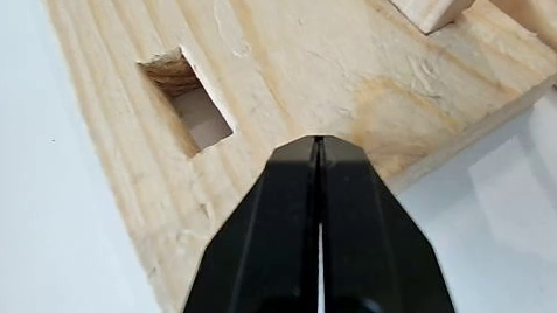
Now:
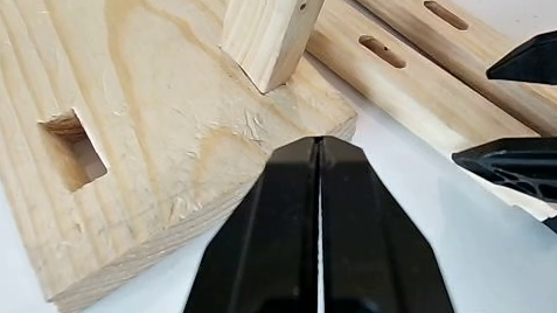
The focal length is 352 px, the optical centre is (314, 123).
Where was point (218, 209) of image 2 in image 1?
[406, 188]
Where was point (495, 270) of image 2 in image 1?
out of view
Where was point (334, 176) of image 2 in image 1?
on the gripper
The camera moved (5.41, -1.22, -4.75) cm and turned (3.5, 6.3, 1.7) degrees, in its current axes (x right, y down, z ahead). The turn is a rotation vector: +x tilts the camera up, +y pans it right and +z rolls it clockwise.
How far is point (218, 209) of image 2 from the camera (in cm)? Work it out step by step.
In image 1: (406, 188)
Lens distortion: small
Without the rotation = (406, 188) rotated by (-3.5, -6.3, -1.7) degrees = (369, 207)
Parallax in x = 369 - 218 = 151 px
Pixels from centre = 369 - 314 = 55 px
Depth = (focal length · move right - pixels from centre · move ahead) / parallax = (352 · 5.41 - 55 · (-4.75)) / 151 = (1904.32 - (-261.25)) / 151 = 2165.57 / 151 = 14.3 cm
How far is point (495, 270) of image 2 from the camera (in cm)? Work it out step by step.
In image 1: out of view, so can't triangulate
Estimated depth ≈ 15.9 cm
